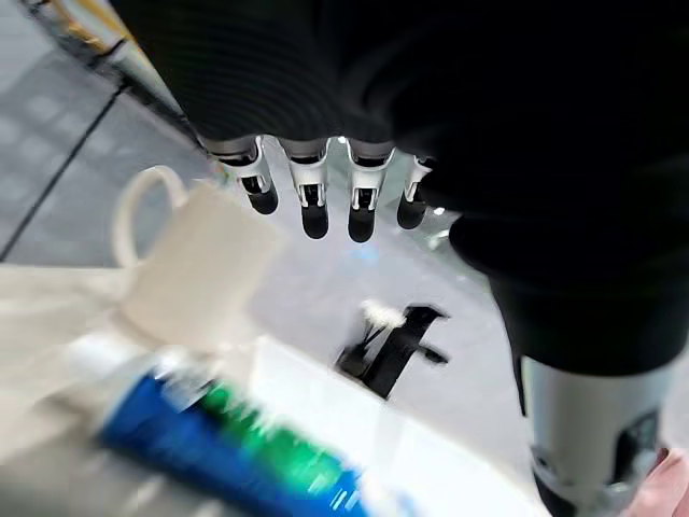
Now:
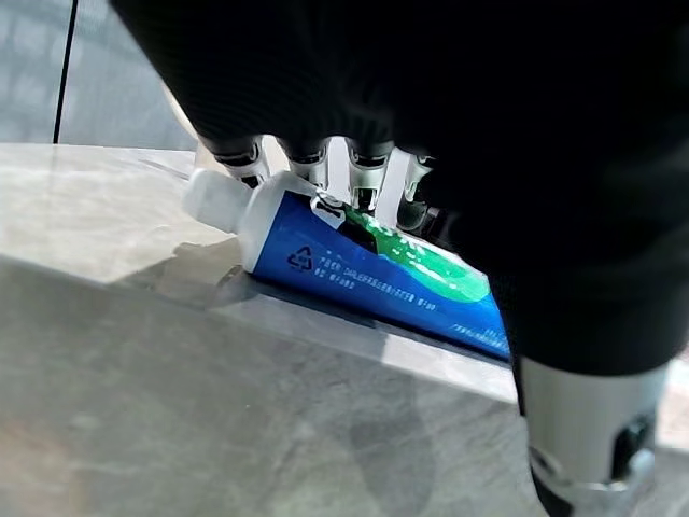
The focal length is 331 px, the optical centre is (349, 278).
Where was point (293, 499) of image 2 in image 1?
out of view
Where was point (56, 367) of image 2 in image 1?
out of view
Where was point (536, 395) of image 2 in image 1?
on the gripper
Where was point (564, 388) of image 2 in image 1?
on the gripper
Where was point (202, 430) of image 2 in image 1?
out of view
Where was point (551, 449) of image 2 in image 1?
on the gripper
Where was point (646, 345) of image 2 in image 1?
on the gripper
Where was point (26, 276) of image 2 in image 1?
out of view
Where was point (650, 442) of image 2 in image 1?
on the gripper
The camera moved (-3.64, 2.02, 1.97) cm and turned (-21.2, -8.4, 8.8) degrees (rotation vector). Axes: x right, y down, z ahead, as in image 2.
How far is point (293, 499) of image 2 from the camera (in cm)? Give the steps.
Same point in image 1: out of view, so can't triangulate
Estimated depth ≈ 11.4 cm
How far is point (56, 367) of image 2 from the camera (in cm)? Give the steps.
Same point in image 1: out of view, so can't triangulate
Estimated depth ≈ 8.6 cm
